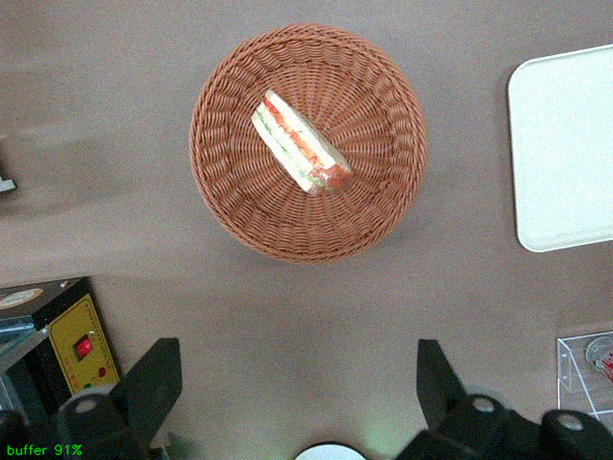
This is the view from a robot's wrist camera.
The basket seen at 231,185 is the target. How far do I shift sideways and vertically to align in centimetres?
left by 12 cm, up by 3 cm

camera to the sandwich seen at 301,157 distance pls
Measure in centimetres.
44 cm

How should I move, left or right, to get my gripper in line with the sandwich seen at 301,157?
left

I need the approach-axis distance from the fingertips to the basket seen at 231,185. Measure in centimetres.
39 cm

